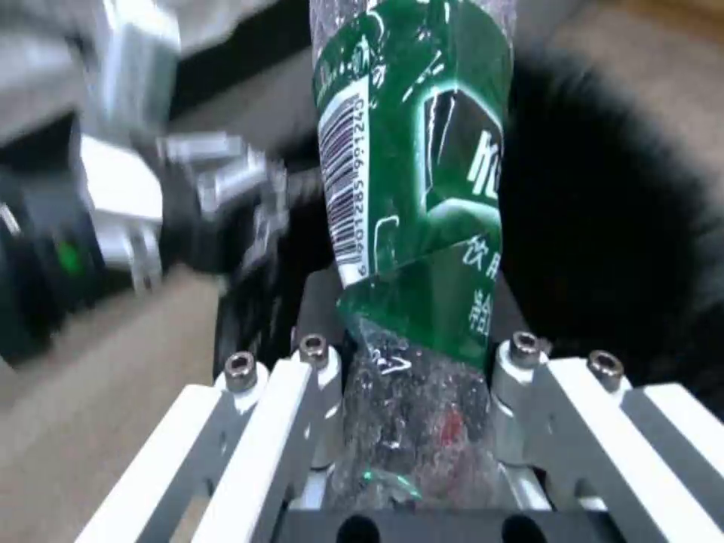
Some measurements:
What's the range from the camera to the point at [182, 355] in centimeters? 58.4 cm
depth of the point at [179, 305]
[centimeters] 63.2 cm
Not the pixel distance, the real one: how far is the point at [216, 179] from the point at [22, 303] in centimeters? 9.3 cm
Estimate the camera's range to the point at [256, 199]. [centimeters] 22.0 cm
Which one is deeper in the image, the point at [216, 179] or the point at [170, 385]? the point at [170, 385]
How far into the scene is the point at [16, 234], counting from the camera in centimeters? 15.3 cm
